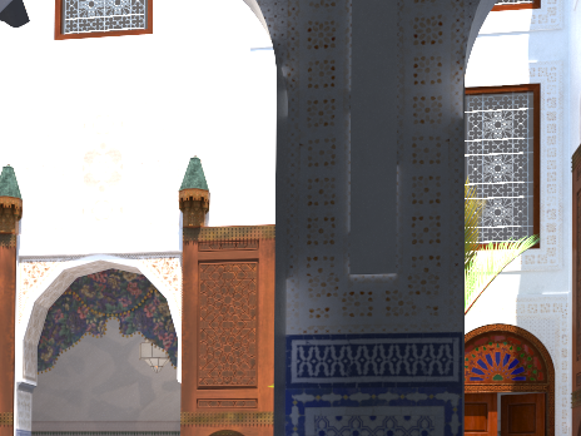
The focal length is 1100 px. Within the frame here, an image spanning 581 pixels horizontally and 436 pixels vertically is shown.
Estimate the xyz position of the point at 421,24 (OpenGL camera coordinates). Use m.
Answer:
(0.23, 0.33, -2.09)

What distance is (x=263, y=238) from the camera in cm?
677

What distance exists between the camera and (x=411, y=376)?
6.35ft

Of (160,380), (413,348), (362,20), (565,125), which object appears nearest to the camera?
(413,348)

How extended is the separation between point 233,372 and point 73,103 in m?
2.02

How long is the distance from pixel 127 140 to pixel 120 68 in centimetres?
46

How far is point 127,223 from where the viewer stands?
6969 mm

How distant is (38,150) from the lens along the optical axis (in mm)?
7163

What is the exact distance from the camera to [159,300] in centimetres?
712

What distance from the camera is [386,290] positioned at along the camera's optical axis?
198cm

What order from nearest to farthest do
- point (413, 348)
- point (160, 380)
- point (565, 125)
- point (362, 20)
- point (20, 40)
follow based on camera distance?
point (413, 348) < point (362, 20) < point (565, 125) < point (20, 40) < point (160, 380)

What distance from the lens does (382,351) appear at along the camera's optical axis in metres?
1.95

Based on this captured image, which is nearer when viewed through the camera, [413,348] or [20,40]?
[413,348]

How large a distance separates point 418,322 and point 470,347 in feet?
15.4

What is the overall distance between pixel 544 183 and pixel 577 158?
4.47 ft

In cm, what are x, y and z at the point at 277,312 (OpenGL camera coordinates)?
(-2, -16, -188)

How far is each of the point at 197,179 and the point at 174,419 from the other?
2824 millimetres

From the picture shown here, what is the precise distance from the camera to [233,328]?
666 centimetres

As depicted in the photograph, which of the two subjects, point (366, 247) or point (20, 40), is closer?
point (366, 247)

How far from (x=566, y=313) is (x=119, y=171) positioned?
2861mm

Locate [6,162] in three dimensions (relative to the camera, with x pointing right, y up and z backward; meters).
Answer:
(-1.81, 0.35, -7.17)

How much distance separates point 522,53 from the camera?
690 centimetres

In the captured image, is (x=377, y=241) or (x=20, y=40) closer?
(x=377, y=241)
